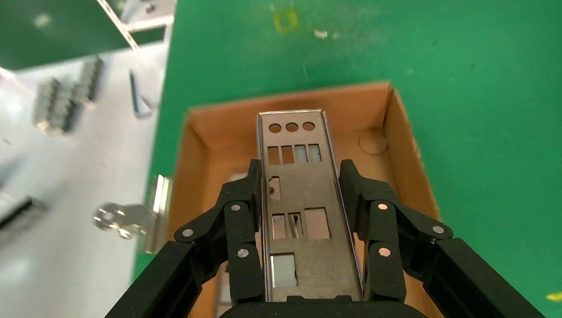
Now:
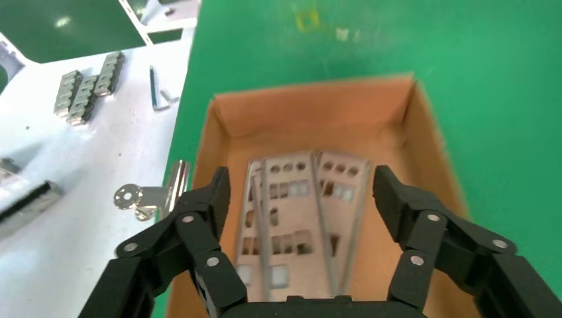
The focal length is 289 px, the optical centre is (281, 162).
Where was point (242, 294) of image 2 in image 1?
on the gripper
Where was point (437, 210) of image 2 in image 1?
on the gripper
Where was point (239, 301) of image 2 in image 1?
on the gripper
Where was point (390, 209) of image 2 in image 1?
on the gripper
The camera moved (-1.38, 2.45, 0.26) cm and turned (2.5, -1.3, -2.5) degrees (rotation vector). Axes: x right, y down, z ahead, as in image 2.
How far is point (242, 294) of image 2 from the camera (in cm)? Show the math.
Same point in image 1: it moves with the camera, so can't triangulate
Estimated depth ~ 7.8 cm
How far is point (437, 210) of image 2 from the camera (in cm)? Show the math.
Same point in image 1: it moves with the camera, so can't triangulate
Estimated depth ~ 11.4 cm
